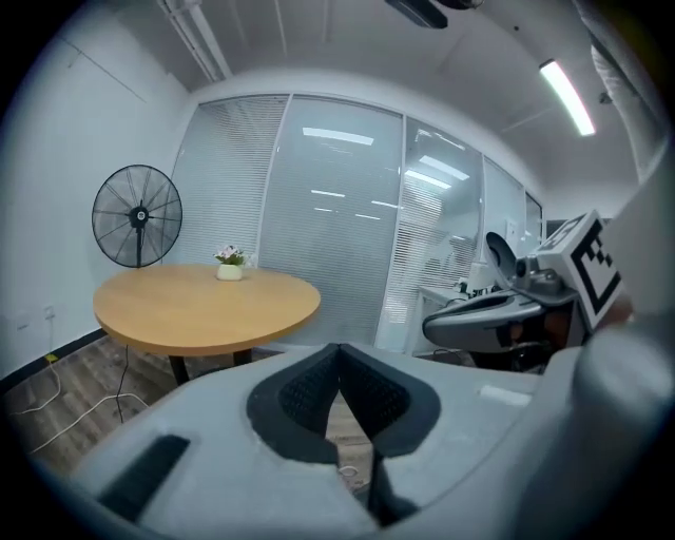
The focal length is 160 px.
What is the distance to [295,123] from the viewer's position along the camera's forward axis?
3.572ft

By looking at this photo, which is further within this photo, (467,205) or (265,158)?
(467,205)

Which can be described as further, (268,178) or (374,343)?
(374,343)

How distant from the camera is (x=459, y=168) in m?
1.291

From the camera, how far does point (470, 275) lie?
112.0 centimetres

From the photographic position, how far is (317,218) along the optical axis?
120.7cm

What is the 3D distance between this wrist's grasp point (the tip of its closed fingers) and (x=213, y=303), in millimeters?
519

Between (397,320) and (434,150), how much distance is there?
67.64 inches

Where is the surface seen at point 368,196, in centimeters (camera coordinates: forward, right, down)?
(123.0, 25.4, -56.5)

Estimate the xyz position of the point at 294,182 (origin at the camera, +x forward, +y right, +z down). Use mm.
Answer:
(1155, -337, -655)

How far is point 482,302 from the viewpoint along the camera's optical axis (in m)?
0.136

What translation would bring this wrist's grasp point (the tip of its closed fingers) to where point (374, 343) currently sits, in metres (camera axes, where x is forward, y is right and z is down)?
(1.274, 0.342, 0.676)

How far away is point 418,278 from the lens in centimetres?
136.0

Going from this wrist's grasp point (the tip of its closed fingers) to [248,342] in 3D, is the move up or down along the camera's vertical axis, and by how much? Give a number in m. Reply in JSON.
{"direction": "down", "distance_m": 0.117}

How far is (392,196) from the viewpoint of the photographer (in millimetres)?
1252

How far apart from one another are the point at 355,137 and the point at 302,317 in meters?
1.473

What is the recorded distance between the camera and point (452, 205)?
1.325 m

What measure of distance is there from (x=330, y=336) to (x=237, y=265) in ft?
3.227

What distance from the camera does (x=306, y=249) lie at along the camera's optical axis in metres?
1.224

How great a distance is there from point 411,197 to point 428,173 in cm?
34.1

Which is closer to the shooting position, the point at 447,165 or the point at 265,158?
the point at 265,158

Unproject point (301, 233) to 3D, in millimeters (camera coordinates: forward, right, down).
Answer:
(1205, -282, -249)

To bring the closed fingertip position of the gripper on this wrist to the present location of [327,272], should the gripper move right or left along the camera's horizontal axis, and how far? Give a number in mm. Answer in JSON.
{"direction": "left", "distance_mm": 88}

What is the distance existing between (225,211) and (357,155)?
3.902 ft

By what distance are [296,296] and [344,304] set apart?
2.351ft
